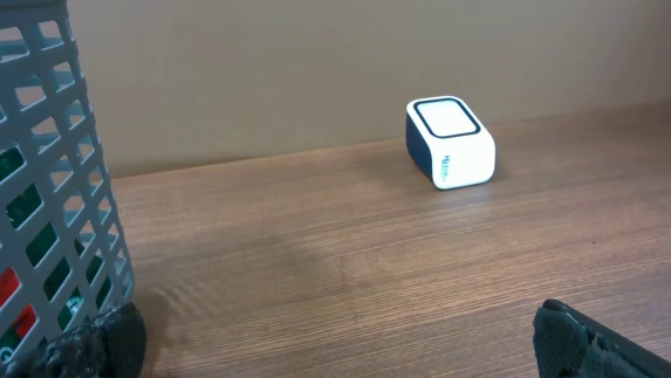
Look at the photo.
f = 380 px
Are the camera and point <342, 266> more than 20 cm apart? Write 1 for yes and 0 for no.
1
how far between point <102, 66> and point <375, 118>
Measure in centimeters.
Approx. 40.7 cm.
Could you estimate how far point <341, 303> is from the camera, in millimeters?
Approx. 338 mm.
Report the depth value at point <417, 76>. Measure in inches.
Approx. 24.1 in.
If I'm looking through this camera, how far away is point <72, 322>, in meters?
Approx. 0.225 m.
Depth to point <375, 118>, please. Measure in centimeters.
Approx. 63.6 cm.
